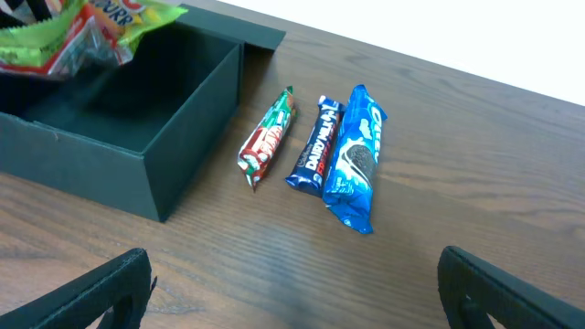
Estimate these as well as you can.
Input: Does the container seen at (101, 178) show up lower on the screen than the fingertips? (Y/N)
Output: N.
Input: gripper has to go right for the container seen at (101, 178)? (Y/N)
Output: N
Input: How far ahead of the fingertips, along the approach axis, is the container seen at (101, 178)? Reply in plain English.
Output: The approach-axis offset between the TCP and the container seen at (101, 178) is 0.121 m.
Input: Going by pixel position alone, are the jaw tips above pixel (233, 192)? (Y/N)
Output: N.
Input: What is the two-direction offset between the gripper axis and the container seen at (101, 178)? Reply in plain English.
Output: The alignment correction needed for the container seen at (101, 178) in the gripper's own frame is 0.141 m to the left and 0.030 m down.
